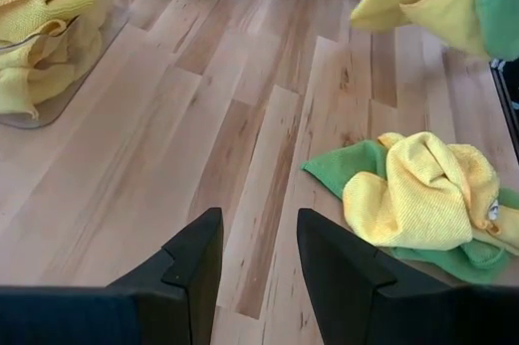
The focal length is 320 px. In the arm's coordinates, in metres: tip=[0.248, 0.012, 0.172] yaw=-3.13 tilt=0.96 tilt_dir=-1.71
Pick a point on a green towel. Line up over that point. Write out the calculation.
Green towel: pixel (509, 12)
Spot straight below the gripper: (201, 320)
Gap right in the image ≈ 0.296 m
Gap up in the image ≈ 0.283 m
Image right, in the arm's axes = (cos(yaw), sin(yaw)) = (cos(-3.13), sin(-3.13)) = (-1.000, -0.012)
Image up, in the arm's axes = (-sin(yaw), cos(yaw)) = (0.012, -1.000)
Move = gap right × image right + gap up × image up = 0.296 × (-1.000, -0.012) + 0.283 × (0.012, -1.000) = (-0.293, -0.287) m
Target = tip + move = (0.248, 0.012) + (-0.293, -0.287) = (-0.045, -0.275) m
Length of the move = √((-0.293)² + (-0.287)²) = 0.410 m
Lined up already (within 0.02 m)? 0.410 ≥ 0.02, so no
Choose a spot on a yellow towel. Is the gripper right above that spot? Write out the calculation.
Yellow towel: pixel (421, 211)
Spot straight below the gripper: (201, 320)
Gap right in the image ≈ 0.191 m
Gap up in the image ≈ 0.086 m
Image right, in the arm's axes = (cos(yaw), sin(yaw)) = (cos(-3.13), sin(-3.13)) = (-1.000, -0.012)
Image up, in the arm's axes = (-sin(yaw), cos(yaw)) = (0.012, -1.000)
Move = gap right × image right + gap up × image up = 0.191 × (-1.000, -0.012) + 0.086 × (0.012, -1.000) = (-0.190, -0.088) m
Target = tip + move = (0.248, 0.012) + (-0.190, -0.088) = (0.058, -0.076) m
Length of the move = √((-0.190)² + (-0.088)²) = 0.209 m
Lined up (within 0.02 m)? 0.209 ≥ 0.02, so no
